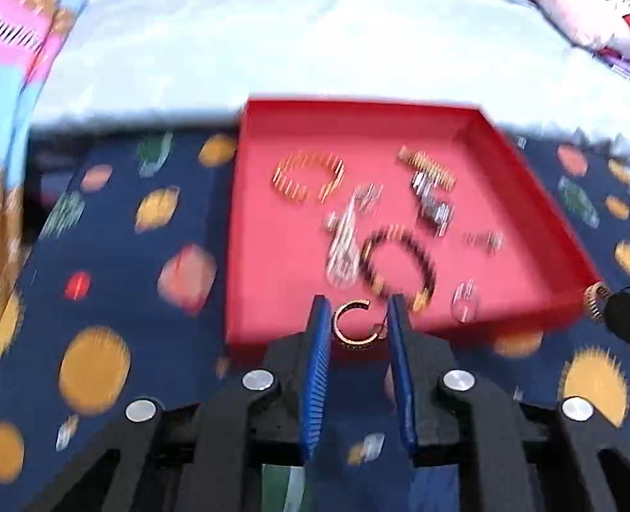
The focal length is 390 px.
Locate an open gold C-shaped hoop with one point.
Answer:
[355,327]

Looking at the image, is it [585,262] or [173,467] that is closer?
[173,467]

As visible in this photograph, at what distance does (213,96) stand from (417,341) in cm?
34.0

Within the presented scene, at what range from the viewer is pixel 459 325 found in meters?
0.202

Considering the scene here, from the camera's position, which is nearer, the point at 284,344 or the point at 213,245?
the point at 284,344

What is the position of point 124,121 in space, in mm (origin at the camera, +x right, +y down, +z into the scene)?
(-194, -126, 340)

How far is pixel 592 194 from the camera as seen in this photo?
36.2 cm

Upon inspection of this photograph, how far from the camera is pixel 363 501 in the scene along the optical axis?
182 millimetres

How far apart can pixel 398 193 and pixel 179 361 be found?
0.742 feet

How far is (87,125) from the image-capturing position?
33.4 cm

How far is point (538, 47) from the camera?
61.9 centimetres

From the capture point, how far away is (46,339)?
22.2cm

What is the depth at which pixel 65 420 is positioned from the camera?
19.0 cm

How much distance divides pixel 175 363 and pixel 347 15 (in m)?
0.574

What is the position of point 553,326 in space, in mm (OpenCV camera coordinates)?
(168, 56, 240)

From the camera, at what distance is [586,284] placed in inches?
9.01

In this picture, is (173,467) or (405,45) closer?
(173,467)

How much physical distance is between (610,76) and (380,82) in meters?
0.651
